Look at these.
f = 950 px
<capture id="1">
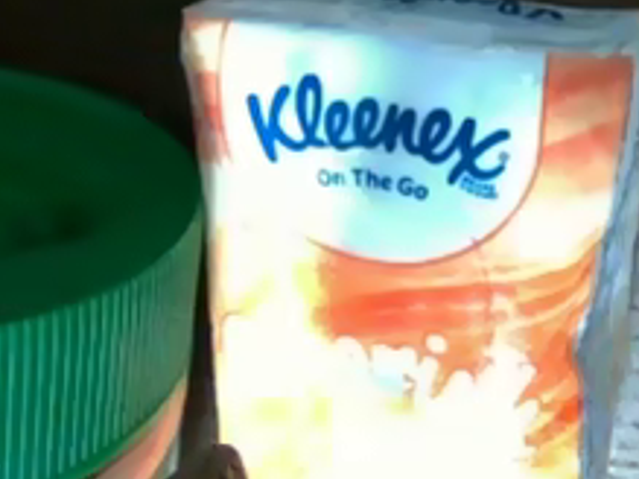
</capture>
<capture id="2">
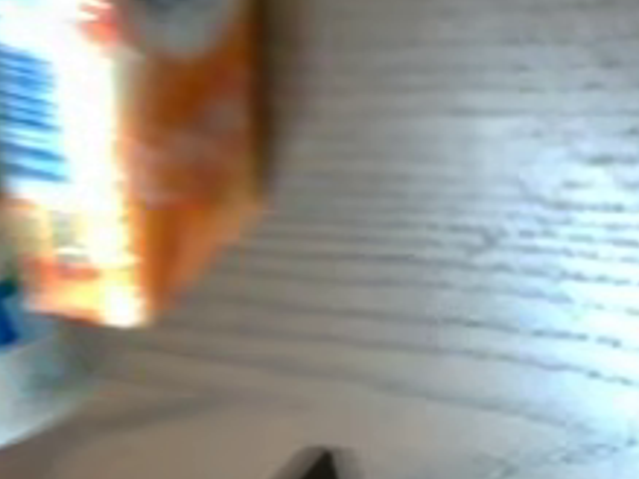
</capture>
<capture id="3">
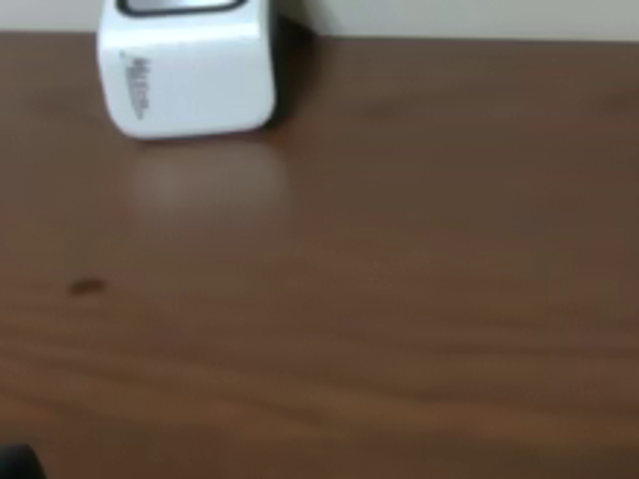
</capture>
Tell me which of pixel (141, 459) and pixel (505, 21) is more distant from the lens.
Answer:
pixel (505, 21)
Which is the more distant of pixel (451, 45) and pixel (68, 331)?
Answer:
pixel (451, 45)
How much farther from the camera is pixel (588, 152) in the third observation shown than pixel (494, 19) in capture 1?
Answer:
364 mm
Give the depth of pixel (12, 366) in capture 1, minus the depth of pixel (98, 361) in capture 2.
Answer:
-134 mm
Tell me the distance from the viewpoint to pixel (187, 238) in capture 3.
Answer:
453 mm
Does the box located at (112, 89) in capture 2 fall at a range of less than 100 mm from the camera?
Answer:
nope
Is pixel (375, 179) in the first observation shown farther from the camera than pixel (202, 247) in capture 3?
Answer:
nope
